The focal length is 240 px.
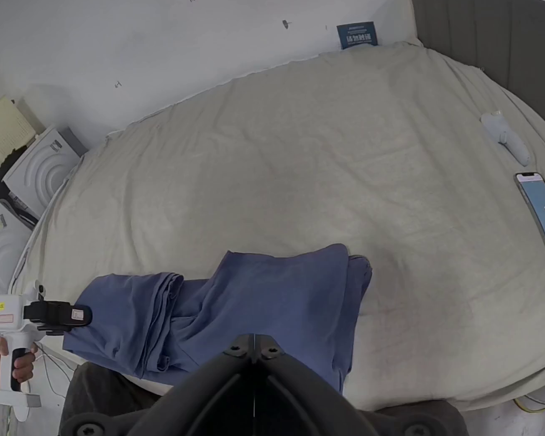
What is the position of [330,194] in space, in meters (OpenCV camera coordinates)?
(0.087, -0.036, 0.350)

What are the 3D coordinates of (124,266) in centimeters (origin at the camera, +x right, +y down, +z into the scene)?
(-28.4, 9.0, 39.2)

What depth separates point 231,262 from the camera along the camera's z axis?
31.5 cm

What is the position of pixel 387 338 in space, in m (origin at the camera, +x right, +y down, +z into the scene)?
(0.122, 0.122, 0.209)

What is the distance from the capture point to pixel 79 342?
260 millimetres

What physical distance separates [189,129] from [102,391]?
0.731 meters

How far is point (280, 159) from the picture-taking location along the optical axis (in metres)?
0.436

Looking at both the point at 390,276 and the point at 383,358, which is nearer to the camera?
the point at 383,358

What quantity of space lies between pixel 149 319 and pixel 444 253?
0.389m

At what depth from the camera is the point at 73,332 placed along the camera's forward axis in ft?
0.877

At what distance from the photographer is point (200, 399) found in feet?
0.180

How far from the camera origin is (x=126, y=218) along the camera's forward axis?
49.1cm

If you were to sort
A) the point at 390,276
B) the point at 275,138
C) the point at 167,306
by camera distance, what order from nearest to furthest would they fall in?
the point at 390,276, the point at 167,306, the point at 275,138

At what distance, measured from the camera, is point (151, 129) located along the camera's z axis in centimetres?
88.6

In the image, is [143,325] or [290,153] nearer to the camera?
[143,325]

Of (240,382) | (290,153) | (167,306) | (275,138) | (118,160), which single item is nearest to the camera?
(240,382)

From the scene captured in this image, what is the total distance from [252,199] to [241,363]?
32.8cm

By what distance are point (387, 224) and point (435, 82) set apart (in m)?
0.480

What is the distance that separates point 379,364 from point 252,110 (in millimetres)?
647

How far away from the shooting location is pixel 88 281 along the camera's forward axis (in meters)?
0.403

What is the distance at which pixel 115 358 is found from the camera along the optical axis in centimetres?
24.1

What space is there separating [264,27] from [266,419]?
124.5 centimetres

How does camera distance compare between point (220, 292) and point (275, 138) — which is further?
point (275, 138)
